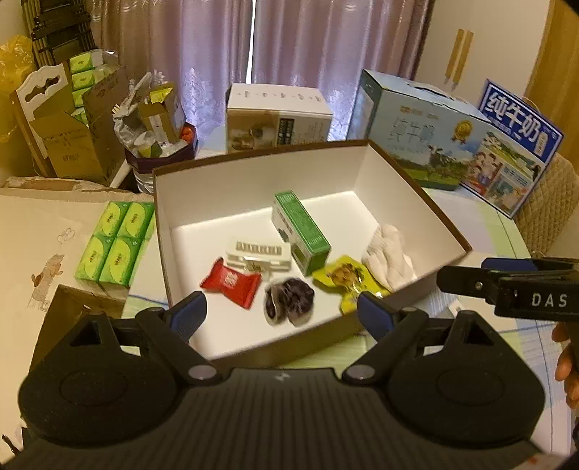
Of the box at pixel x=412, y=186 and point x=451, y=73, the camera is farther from point x=451, y=73.
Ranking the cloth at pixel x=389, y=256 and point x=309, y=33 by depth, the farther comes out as point x=309, y=33.
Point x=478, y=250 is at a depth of 44.1 cm.
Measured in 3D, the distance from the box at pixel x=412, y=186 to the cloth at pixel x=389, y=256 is 11.1 cm.
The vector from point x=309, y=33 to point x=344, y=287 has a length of 127.1 cm.
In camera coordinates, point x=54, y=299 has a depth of 42.1 cm.
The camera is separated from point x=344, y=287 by 36.0 cm.
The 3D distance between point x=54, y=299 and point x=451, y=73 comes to 140.0 cm.
